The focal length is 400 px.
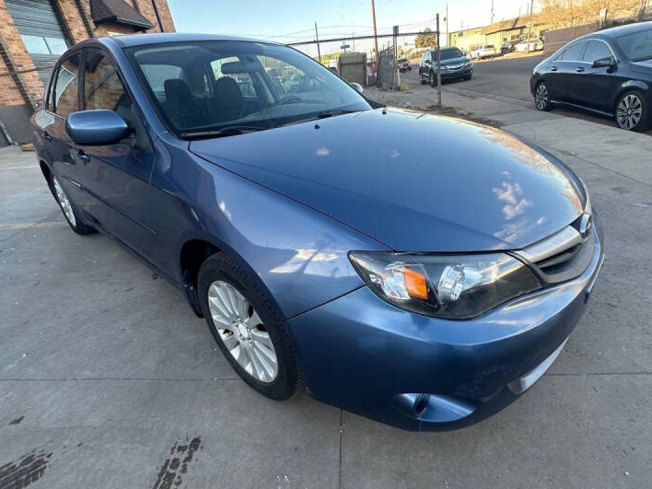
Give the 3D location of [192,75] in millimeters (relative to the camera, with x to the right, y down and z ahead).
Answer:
(-794, -1002, 2346)

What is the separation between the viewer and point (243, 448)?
66.5 inches

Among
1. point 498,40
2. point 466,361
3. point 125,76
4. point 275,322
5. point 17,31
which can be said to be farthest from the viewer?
point 498,40

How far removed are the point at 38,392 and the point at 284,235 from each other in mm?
1722

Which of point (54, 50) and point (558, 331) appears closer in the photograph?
point (558, 331)

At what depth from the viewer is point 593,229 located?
1789mm

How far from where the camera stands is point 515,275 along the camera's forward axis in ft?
4.37

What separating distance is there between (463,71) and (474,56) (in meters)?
39.9

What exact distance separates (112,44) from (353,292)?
7.34ft

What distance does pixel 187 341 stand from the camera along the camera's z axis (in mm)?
2384

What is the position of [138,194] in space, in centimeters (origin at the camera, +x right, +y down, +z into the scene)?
(-103, -27, 218)

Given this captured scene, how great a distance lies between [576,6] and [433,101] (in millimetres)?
37409

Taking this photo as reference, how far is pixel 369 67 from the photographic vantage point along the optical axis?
755 inches

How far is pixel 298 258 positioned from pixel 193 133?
3.29 ft

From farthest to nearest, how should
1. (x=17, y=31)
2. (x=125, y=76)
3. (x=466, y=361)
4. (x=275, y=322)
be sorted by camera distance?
1. (x=17, y=31)
2. (x=125, y=76)
3. (x=275, y=322)
4. (x=466, y=361)

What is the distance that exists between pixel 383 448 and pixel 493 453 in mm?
429

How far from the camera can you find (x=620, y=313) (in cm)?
223

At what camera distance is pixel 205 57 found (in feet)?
8.26

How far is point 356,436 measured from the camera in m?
1.69

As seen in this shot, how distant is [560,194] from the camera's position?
1671 mm

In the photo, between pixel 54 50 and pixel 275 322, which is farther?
pixel 54 50

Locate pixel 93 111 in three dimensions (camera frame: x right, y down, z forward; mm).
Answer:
(-1236, -704, 2108)

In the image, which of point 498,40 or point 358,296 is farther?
point 498,40
